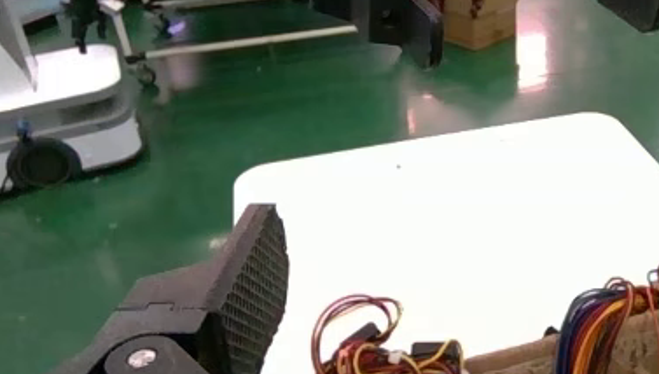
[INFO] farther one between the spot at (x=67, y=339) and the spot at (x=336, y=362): the spot at (x=67, y=339)
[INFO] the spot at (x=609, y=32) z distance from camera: 2.97 meters
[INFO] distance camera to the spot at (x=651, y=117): 2.35 meters
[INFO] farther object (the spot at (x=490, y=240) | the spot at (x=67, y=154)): the spot at (x=67, y=154)
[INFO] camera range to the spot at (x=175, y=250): 2.05 meters
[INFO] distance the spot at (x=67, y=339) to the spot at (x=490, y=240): 1.20 meters
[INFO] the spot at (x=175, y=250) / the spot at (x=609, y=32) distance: 1.94 meters
